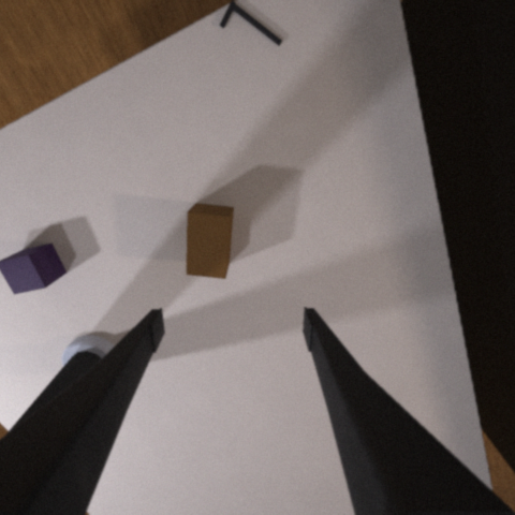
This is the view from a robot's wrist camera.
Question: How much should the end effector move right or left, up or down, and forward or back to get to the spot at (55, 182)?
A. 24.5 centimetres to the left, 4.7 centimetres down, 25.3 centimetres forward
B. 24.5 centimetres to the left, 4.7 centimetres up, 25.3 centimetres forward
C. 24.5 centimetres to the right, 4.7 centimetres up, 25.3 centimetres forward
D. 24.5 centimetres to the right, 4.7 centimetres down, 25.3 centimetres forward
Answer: B

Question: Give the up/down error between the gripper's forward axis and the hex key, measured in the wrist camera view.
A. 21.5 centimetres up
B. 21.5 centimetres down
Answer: A

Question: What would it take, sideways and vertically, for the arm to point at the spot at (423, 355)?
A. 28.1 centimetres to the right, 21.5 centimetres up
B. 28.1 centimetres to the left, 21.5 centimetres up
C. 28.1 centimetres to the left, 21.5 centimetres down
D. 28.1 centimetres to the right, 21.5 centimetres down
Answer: D

